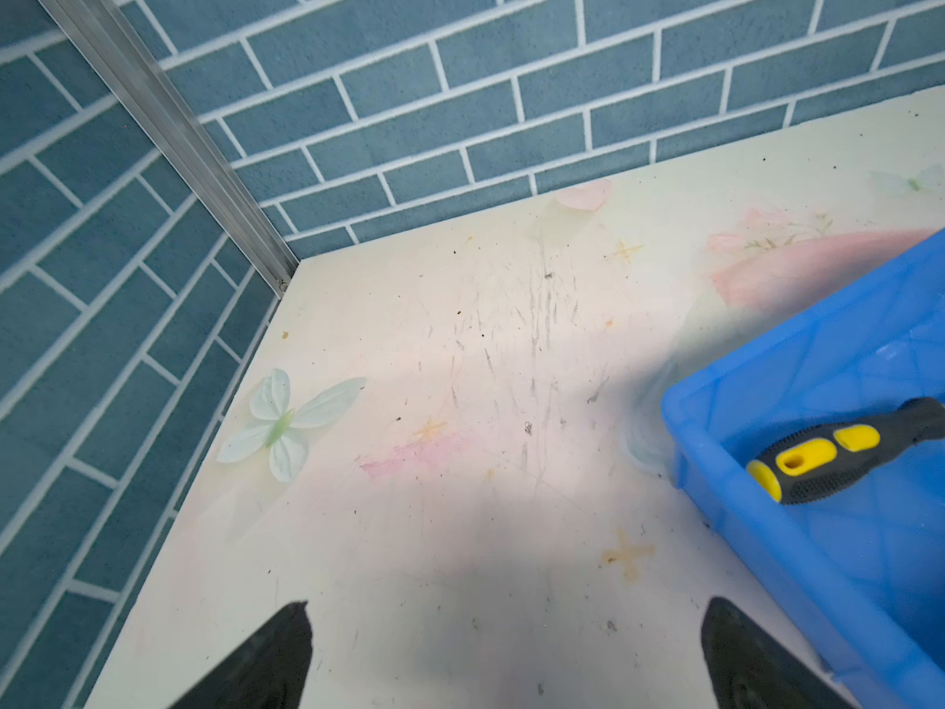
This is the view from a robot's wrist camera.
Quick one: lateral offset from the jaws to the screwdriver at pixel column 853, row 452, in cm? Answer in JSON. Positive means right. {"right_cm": 14.2}
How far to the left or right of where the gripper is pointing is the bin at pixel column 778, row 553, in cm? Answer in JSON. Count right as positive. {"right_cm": 8.3}
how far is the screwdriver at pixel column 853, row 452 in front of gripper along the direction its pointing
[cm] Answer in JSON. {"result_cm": 6.7}
